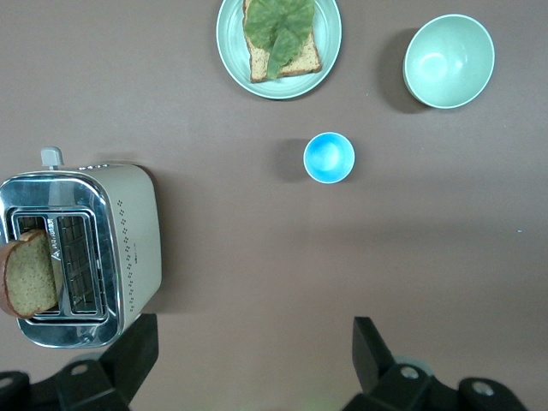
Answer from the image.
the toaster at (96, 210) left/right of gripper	left
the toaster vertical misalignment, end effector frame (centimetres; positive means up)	3.8
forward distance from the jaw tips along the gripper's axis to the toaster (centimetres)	26.4
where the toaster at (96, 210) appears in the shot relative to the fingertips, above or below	above
